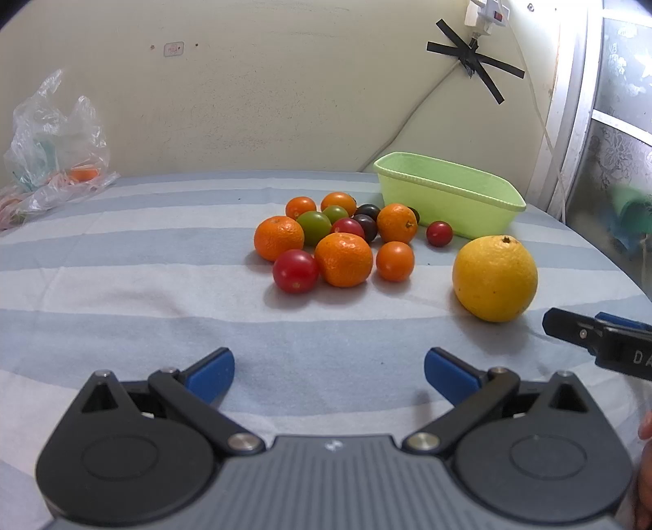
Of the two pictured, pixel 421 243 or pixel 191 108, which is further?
pixel 191 108

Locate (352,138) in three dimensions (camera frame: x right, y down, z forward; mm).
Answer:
(32, -244, 480)

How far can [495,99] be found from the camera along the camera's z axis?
1.511 ft

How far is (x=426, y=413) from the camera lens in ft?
0.460

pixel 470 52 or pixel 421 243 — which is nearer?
pixel 421 243

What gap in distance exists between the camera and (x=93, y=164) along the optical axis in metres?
0.348

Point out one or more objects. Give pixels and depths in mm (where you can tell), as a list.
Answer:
- crumpled clear plastic bag (53, 147)
- empty light green basket (448, 204): 285 mm
- large yellow citrus fruit (495, 278): 177 mm

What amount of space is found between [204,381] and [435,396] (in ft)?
0.379

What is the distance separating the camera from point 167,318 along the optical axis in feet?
0.561

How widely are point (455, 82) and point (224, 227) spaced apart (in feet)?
1.569

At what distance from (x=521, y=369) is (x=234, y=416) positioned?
17.4 centimetres

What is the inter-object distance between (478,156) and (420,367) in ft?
1.760

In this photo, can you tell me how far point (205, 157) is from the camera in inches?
17.64

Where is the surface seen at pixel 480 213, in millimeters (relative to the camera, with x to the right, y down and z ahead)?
(148, -68, 275)

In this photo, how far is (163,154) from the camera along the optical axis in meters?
0.424

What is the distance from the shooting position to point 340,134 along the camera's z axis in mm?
472

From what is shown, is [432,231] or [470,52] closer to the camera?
[432,231]

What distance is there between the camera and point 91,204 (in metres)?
0.307
